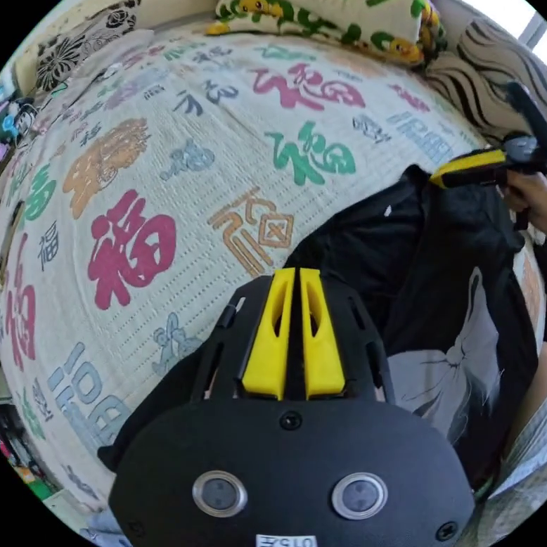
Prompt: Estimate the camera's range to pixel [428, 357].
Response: ~0.189 metres

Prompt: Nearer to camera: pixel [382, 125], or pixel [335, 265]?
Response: Pixel [335, 265]

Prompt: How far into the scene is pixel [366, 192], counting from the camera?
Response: ~0.235 metres

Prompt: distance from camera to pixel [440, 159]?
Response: ~0.274 metres

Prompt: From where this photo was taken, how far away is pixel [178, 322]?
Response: ~0.195 metres

